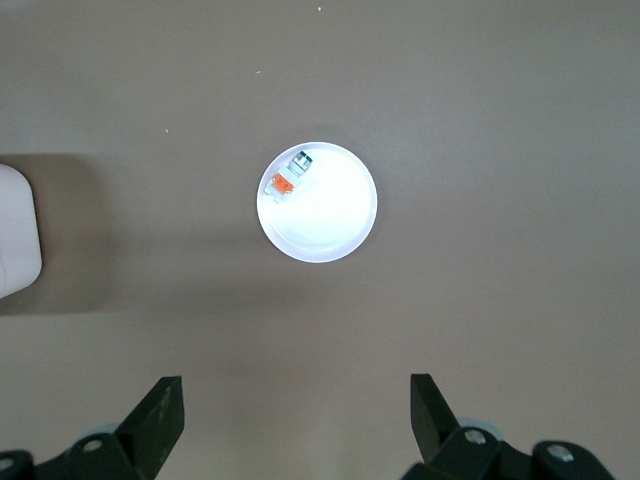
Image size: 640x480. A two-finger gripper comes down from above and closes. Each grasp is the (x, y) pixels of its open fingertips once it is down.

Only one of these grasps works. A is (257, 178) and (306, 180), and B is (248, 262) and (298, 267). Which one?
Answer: A

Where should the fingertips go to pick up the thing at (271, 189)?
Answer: [[252, 194], [303, 191]]

